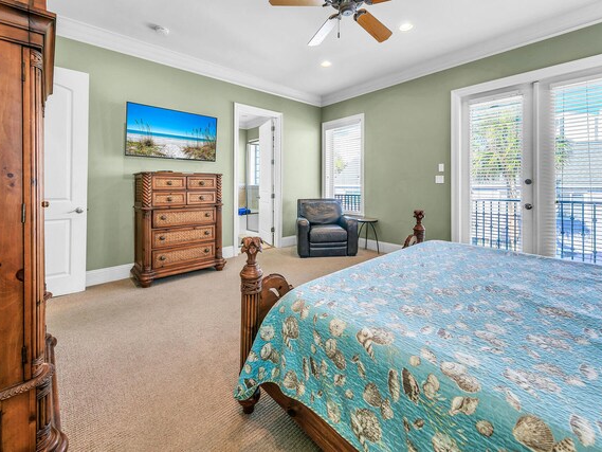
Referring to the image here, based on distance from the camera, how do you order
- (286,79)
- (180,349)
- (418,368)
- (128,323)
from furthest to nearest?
1. (286,79)
2. (128,323)
3. (180,349)
4. (418,368)

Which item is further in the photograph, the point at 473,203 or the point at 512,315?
the point at 473,203

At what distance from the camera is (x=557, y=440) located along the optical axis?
56 cm

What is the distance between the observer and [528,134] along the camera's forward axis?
3.37 meters

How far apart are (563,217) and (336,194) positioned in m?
3.47

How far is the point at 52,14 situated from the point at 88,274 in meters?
3.15

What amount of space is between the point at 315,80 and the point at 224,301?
12.6 feet

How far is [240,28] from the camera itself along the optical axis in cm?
329

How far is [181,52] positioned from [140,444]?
4.20m

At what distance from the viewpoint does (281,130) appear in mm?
5266

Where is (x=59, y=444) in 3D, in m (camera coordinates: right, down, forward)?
(-0.89, 0.80, 1.11)

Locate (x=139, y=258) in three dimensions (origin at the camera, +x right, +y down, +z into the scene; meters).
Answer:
(-1.90, 0.39, 3.54)

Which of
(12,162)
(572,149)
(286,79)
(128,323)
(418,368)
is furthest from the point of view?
(286,79)

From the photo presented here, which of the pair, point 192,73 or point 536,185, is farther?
point 192,73

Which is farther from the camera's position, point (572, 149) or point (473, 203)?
point (473, 203)

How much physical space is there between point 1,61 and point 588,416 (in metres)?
1.74

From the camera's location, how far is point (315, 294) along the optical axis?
1223mm

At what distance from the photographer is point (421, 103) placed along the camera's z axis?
432cm

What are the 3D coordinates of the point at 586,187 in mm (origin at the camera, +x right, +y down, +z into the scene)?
(2993, -399, 3052)

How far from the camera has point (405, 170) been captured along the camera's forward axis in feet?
15.0

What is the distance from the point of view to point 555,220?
327 centimetres

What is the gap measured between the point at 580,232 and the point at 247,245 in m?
3.72

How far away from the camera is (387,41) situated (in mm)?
3567
